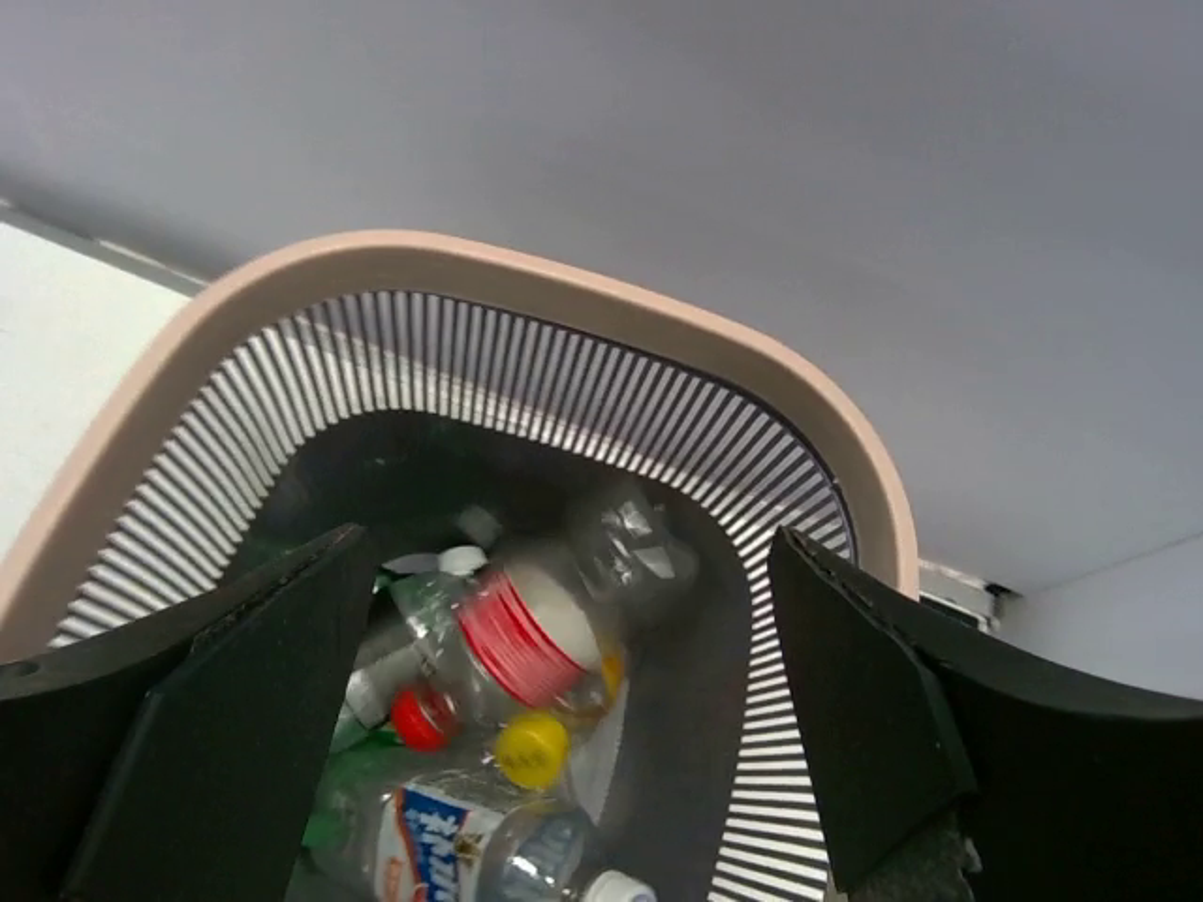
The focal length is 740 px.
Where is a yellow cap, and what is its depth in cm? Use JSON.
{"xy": [532, 743], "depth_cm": 34.0}
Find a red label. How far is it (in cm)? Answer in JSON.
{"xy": [519, 656], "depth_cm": 35.1}
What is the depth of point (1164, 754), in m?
0.05
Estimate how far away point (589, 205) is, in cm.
39.5
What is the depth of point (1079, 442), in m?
0.43
